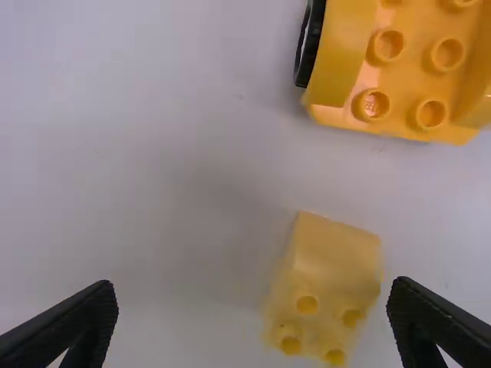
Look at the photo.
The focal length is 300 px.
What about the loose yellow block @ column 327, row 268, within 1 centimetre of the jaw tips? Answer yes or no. No.
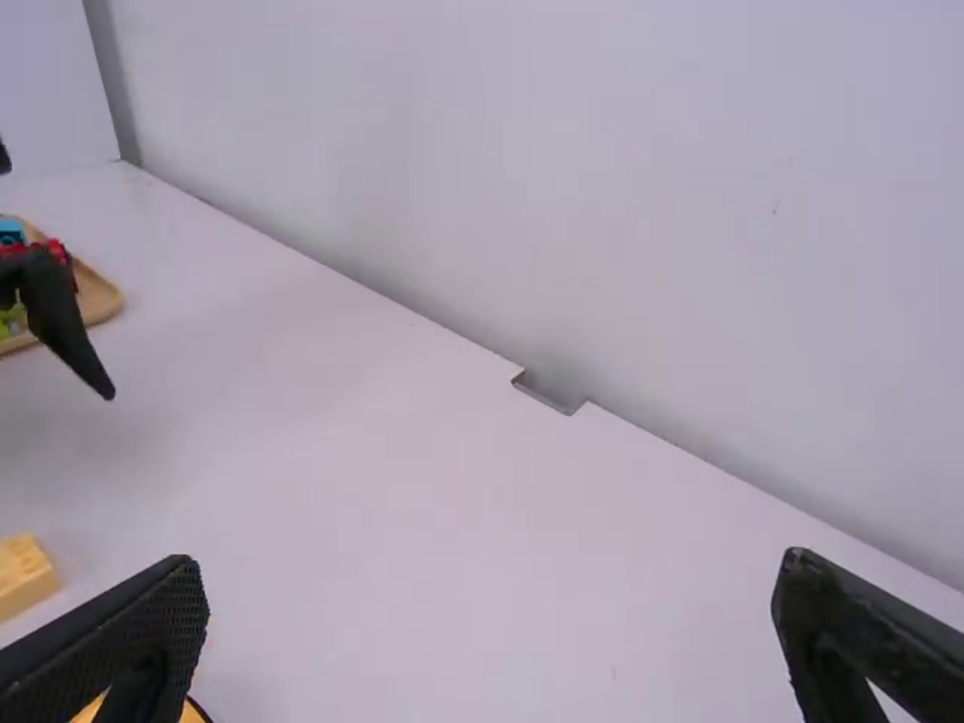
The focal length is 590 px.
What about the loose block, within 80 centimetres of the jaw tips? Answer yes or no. Yes.
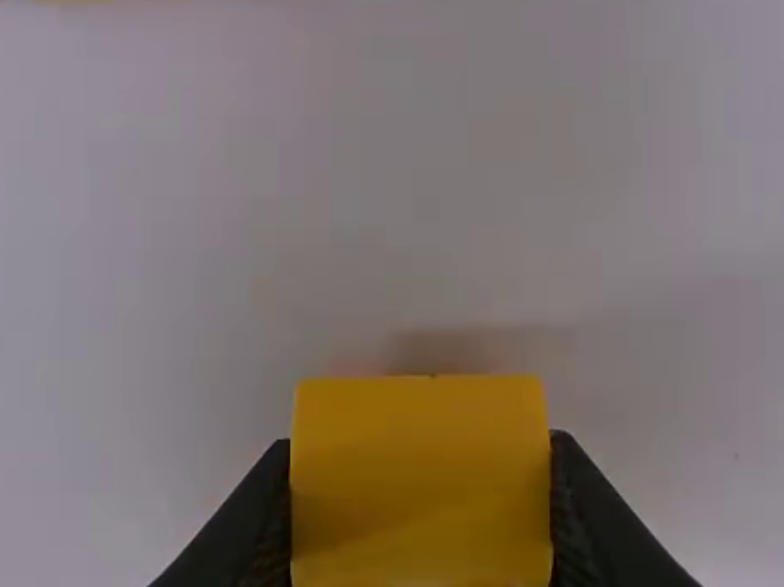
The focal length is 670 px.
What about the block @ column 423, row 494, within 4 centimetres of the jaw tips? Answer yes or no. Yes.
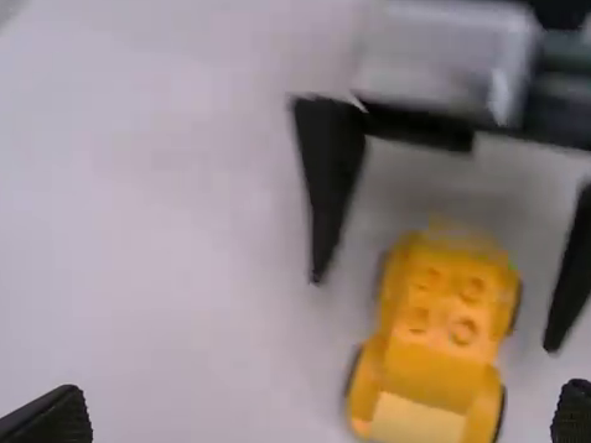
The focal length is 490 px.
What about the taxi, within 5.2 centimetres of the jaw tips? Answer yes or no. No.
